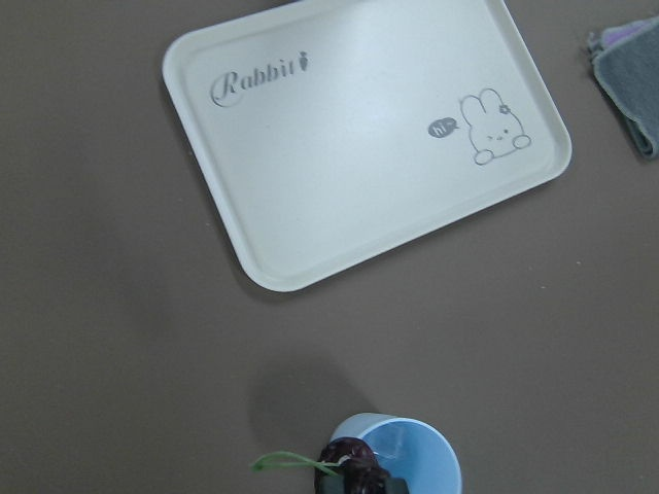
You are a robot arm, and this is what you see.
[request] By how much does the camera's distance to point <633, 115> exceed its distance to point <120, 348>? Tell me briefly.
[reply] About 10.6 cm.
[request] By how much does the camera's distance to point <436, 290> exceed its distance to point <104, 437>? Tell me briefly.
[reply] About 6.2 cm.
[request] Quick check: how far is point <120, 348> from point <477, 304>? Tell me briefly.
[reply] About 27.5 cm.
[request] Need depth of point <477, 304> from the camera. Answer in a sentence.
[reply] I'd estimate 39.4 cm.
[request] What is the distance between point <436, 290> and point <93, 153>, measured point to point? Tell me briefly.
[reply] Estimated: 28.5 cm.
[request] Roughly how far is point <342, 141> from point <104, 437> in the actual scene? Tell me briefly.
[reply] ~28.2 cm
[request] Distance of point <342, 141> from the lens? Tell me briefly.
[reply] About 39.5 cm from the camera.
